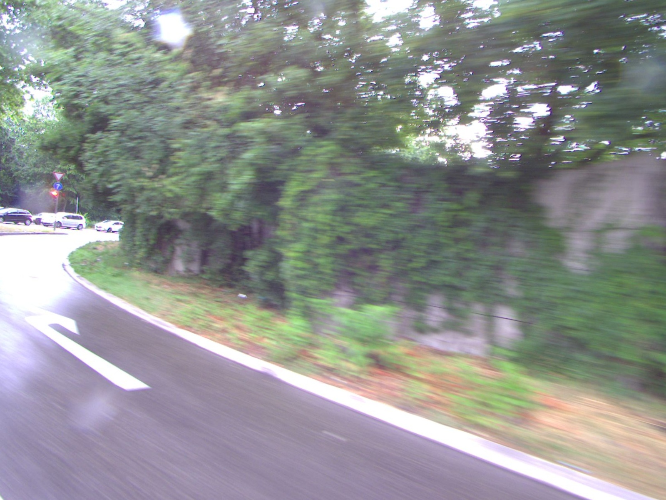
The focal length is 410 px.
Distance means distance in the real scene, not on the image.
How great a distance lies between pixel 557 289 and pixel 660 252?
1386 mm

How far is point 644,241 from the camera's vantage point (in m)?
5.35

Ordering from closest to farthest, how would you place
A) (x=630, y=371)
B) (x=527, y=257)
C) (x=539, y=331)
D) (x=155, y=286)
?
(x=630, y=371) → (x=539, y=331) → (x=527, y=257) → (x=155, y=286)

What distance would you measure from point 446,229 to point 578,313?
8.19 feet

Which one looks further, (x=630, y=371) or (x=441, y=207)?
(x=441, y=207)

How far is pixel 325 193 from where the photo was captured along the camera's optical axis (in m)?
7.03

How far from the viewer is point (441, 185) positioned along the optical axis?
743 centimetres

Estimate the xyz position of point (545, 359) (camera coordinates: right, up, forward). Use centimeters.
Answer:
(320, -158, 613)

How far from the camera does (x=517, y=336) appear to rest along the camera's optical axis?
701 centimetres

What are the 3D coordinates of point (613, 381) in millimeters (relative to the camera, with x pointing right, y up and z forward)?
(3547, -1592, 5154)

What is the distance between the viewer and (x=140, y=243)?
12.6 meters

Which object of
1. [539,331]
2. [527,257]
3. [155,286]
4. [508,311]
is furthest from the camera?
[155,286]

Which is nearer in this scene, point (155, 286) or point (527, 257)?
point (527, 257)

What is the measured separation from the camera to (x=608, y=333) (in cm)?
539

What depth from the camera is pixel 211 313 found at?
27.2ft

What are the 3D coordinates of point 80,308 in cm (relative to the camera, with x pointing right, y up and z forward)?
(-508, -112, 822)

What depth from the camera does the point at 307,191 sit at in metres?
7.09

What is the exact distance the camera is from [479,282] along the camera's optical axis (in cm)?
719

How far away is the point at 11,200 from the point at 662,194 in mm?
75900

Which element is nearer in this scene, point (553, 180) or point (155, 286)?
point (553, 180)

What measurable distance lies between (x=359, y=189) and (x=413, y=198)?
102cm

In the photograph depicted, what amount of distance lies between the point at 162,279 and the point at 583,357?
11713mm

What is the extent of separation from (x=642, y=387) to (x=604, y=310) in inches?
43.6
